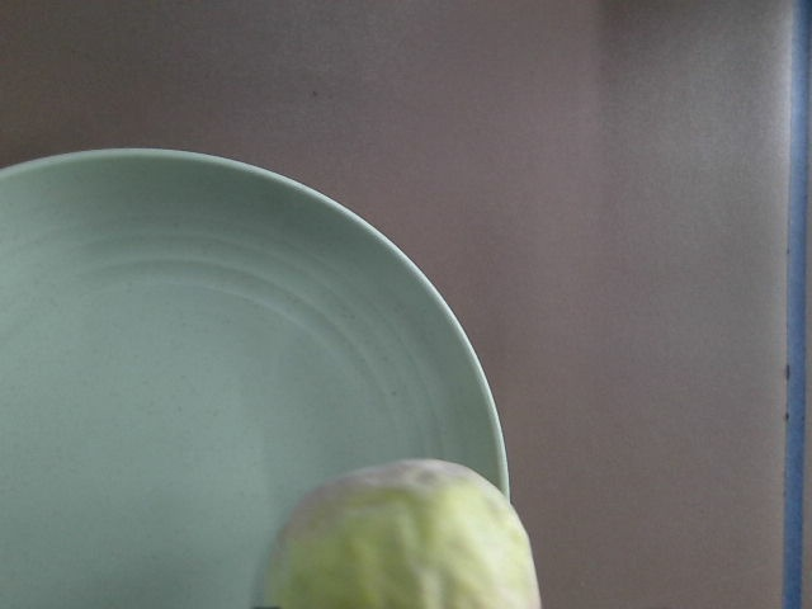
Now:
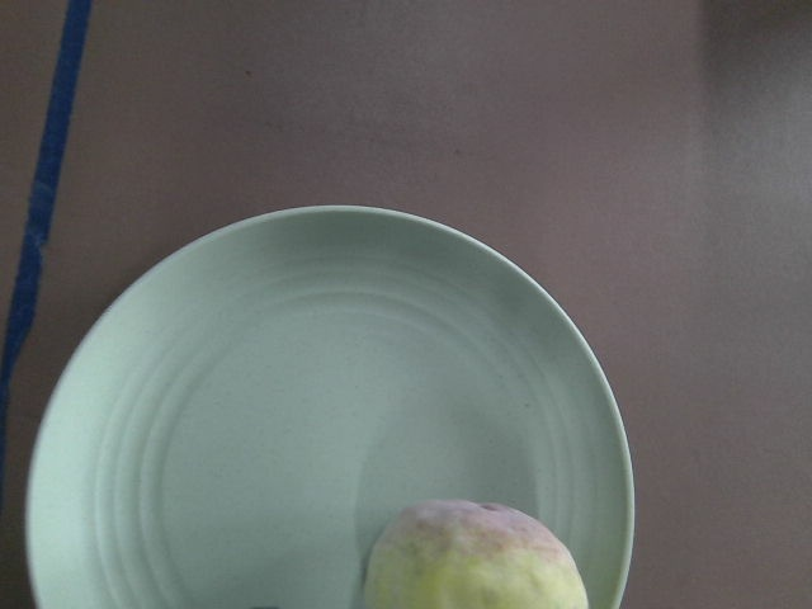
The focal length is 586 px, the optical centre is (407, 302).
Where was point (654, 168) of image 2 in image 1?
[544, 119]
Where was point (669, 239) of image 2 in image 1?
[560, 200]
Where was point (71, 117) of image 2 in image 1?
out of view
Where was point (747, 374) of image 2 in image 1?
[644, 353]
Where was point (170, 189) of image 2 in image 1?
out of view
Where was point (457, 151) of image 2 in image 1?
[314, 92]
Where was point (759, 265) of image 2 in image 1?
[657, 231]
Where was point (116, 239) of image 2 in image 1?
out of view
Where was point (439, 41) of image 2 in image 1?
out of view
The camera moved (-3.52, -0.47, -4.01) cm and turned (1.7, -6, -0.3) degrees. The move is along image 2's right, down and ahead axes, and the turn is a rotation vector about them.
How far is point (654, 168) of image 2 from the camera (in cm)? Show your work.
Match in image 1: (544, 119)
Lens distortion: small
Without the rotation = (544, 119) rotated by (-1.7, 6, 0.3) degrees = (610, 134)
Parallax in x = 610 − 654 = -44 px
Pixels from centre = 610 − 407 = 203 px
Depth = (focal length × move right − pixels from centre × move ahead) ÷ parallax = (586 × (-3.52) − 203 × (-4.01)) ÷ (-44) = (-2062.72 − (-814.03)) ÷ (-44) = -1248.69 ÷ (-44) = 28.4 cm
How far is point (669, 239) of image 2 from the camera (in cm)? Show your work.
Match in image 1: (560, 200)
Lens distortion: small
Without the rotation = (560, 200) rotated by (-1.7, 6, 0.3) degrees = (627, 216)
Parallax in x = 627 − 669 = -42 px
Pixels from centre = 627 − 407 = 220 px
Depth = (focal length × move right − pixels from centre × move ahead) ÷ parallax = (586 × (-3.52) − 220 × (-4.01)) ÷ (-42) = (-2062.72 − (-882.2)) ÷ (-42) = -1180.52 ÷ (-42) = 28.1 cm
